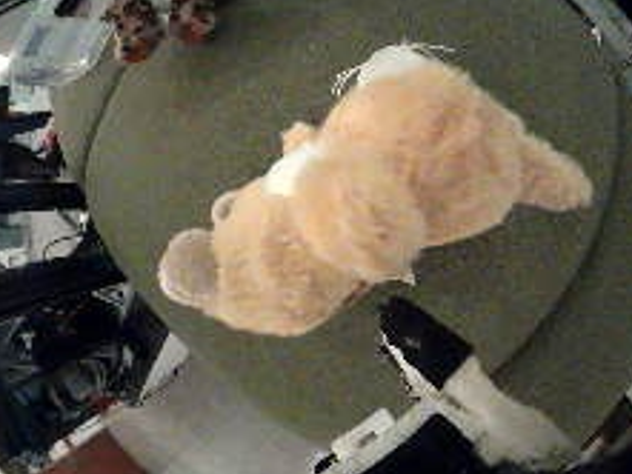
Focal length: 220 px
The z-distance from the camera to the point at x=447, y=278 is 12.9 centimetres.
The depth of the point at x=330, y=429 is 16.6 centimetres.
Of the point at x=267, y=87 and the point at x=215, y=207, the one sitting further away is the point at x=267, y=87.
